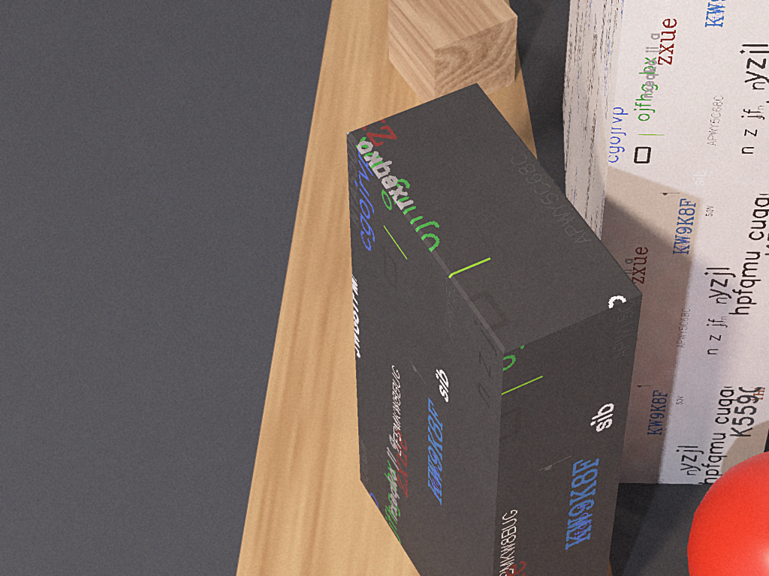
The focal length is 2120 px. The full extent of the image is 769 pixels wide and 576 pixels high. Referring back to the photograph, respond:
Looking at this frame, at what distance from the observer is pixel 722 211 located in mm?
558

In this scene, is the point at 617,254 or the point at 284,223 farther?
the point at 284,223

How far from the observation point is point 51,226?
6.294 ft

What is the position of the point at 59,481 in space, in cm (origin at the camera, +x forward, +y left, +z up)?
(174.1, 26.7, -15.9)

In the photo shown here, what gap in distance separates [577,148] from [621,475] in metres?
0.10

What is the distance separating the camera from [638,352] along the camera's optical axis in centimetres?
60.6

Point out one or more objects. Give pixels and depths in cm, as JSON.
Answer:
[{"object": "cube", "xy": [452, 44], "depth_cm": 73.7}]

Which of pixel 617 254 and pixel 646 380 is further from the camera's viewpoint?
pixel 646 380

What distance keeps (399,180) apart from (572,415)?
0.07m

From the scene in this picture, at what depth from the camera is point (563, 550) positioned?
0.58 m

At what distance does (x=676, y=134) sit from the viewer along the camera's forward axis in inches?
21.12

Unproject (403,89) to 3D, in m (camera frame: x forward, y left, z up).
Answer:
(0.769, -0.007, 0.072)

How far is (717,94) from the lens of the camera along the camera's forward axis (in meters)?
0.53

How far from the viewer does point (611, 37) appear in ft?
1.77

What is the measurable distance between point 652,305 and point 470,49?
0.602 feet

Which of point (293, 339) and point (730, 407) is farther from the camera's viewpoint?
point (293, 339)

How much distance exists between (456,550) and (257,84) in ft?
4.82

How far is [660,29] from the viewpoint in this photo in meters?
0.51
